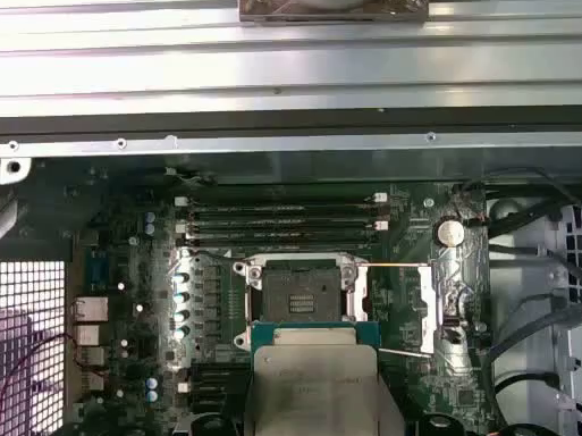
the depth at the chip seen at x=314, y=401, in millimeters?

156 mm

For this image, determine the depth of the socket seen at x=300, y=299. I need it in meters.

0.338 m

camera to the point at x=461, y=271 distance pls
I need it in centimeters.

34.1 cm

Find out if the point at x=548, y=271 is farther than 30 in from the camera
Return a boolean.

false

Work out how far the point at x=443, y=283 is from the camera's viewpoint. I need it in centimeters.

34.1 cm

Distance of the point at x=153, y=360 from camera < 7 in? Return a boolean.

false

